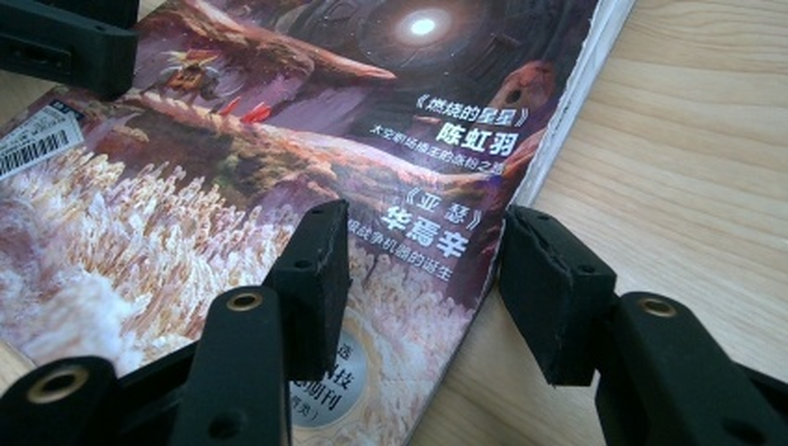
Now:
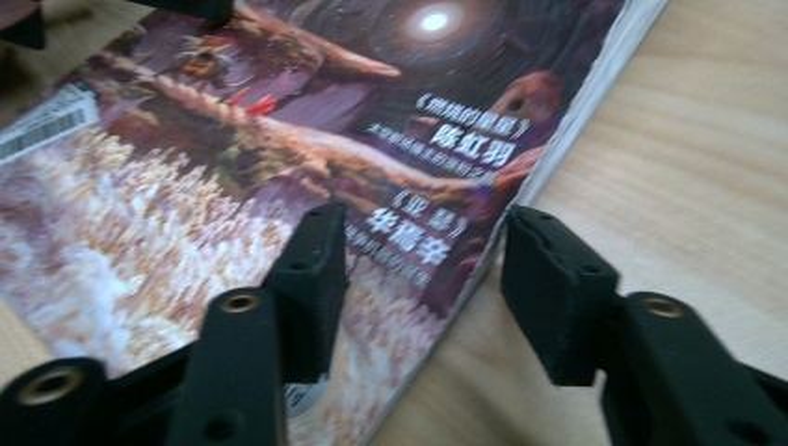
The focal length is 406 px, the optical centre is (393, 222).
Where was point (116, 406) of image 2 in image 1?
on the gripper
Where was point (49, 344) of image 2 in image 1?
out of view
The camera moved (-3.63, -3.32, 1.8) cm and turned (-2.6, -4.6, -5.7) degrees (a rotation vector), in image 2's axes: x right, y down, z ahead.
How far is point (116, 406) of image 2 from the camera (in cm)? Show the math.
Match in image 1: it moves with the camera, so can't triangulate
Estimated depth ≈ 5.9 cm
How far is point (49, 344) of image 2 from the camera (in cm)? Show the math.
Match in image 1: out of view, so can't triangulate
Estimated depth ≈ 12.0 cm
